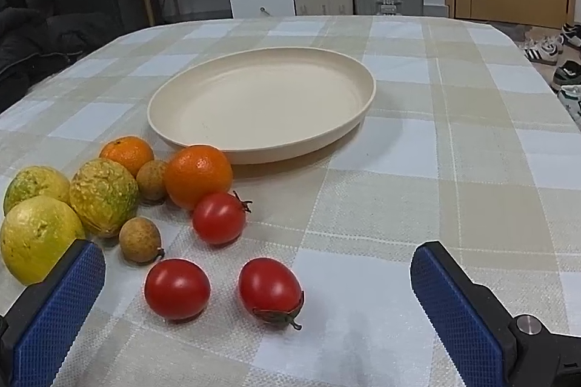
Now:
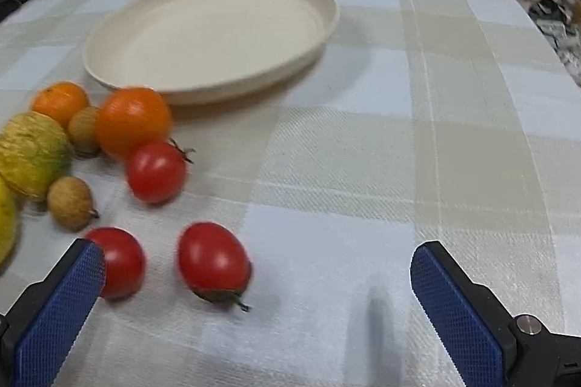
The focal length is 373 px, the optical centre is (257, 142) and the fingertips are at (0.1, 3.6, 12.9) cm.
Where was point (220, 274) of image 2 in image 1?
[276, 300]
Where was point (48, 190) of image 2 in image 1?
[121, 227]
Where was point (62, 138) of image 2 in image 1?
[133, 184]
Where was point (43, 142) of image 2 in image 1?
[118, 185]
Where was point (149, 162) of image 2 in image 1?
[214, 209]
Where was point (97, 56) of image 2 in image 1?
[159, 115]
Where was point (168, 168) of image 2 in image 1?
[231, 215]
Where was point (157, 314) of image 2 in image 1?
[217, 335]
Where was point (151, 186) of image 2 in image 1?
[215, 229]
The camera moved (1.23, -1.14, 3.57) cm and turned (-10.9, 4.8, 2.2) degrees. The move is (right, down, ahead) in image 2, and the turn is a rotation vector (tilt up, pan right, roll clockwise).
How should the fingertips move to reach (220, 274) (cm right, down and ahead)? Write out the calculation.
Match in image 1: (276, 300)
Lens distortion: too large to triangulate
Depth: about 13.8 cm
Right of the camera: about -1.5 cm
Down from the camera: about 5.1 cm
From the fingertips = (right, down, depth) - fingertips = (-1.5, 5.1, 13.8) - (0.1, 3.6, 12.9) = (-1.6, 1.5, 0.9) cm
Between the fingers? maybe
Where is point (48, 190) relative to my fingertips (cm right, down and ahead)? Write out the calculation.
Match in image 1: (121, 227)
Lens distortion: too large to triangulate
Depth: about 19.1 cm
Right of the camera: about -12.2 cm
Down from the camera: about 2.8 cm
From the fingertips = (right, down, depth) - fingertips = (-12.2, 2.8, 19.1) - (0.1, 3.6, 12.9) = (-12.3, -0.8, 6.2) cm
Between the fingers? no
